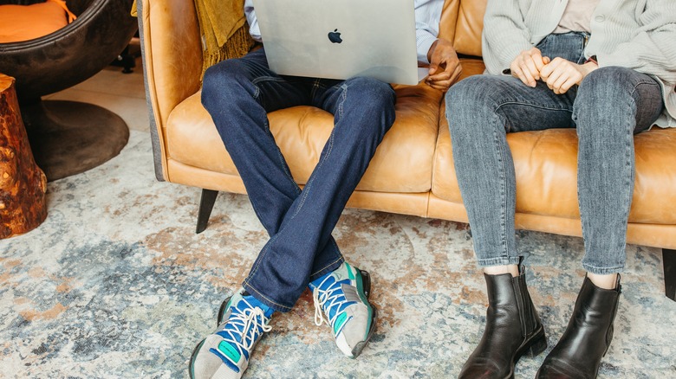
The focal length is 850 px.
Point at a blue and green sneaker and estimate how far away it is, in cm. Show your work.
Position in the image: (345, 307)
Opposite edges: (336, 268), (356, 356)
Apparent size = √((356 - 336)² + (356 - 268)²) = 90 px
Real size ≈ 21.4 cm
Depth = focal length · real size / apparent size = 850 · 21.4 / 90 = 202.1 cm
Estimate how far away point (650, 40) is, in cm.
203.0
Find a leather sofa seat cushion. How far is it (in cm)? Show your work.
Position in the image: (312, 137)
Opposite edges: (166, 137), (434, 144)
Apparent size = √((434 - 166)² + (144 - 137)²) = 268 px
Real size ≈ 69.5 cm
Depth = focal length · real size / apparent size = 850 · 69.5 / 268 = 220.4 cm
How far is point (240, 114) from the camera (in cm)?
207.5
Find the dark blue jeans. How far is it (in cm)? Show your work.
Position in the image: (272, 174)
Opposite edges: (262, 49), (295, 301)
Apparent size = √((295 - 262)² + (301 - 49)²) = 254 px
Real size ≈ 61.3 cm
Depth = focal length · real size / apparent size = 850 · 61.3 / 254 = 205.1 cm
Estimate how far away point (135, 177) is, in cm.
277.3
